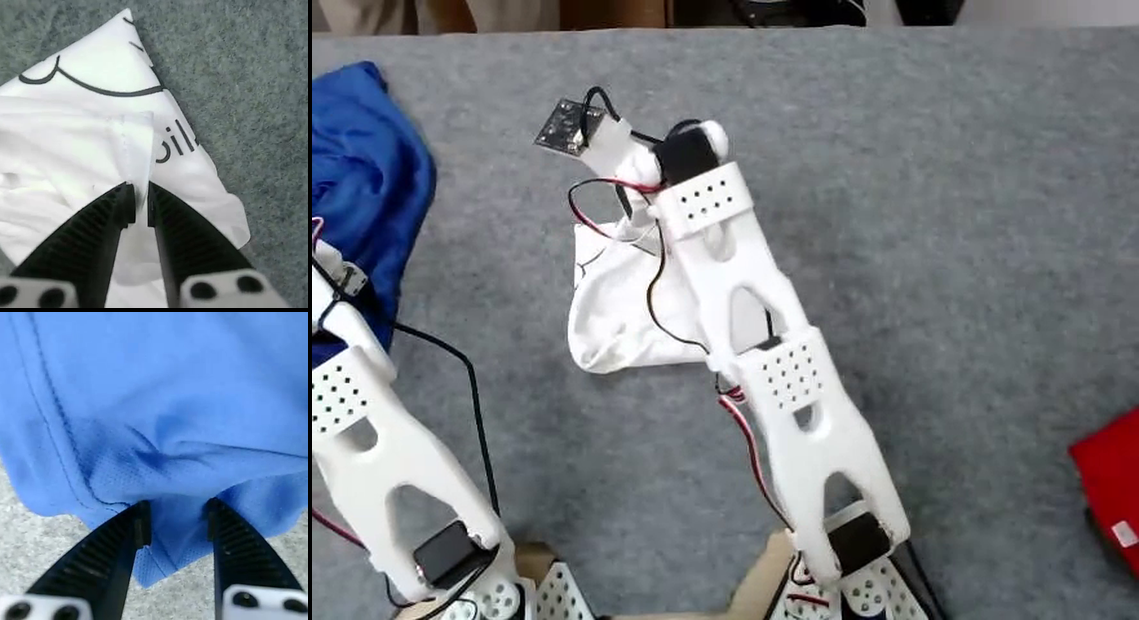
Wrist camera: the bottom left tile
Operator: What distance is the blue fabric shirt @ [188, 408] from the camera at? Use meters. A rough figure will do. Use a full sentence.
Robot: From the viewpoint of this photo, the blue fabric shirt @ [188, 408] is 0.10 m away.
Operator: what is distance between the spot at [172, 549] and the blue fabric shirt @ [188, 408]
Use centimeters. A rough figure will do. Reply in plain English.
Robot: Straight-line distance, the spot at [172, 549] to the blue fabric shirt @ [188, 408]: 6 cm.
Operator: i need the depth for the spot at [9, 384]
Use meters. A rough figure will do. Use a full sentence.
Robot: Relative to the camera, the spot at [9, 384] sits at a depth of 0.11 m.
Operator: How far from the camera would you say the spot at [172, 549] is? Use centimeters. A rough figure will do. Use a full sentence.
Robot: Seen from the camera, the spot at [172, 549] lies at a depth of 13 cm.
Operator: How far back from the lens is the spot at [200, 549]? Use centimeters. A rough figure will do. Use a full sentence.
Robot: The z-distance from the camera to the spot at [200, 549] is 13 cm.
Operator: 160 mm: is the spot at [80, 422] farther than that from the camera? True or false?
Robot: False
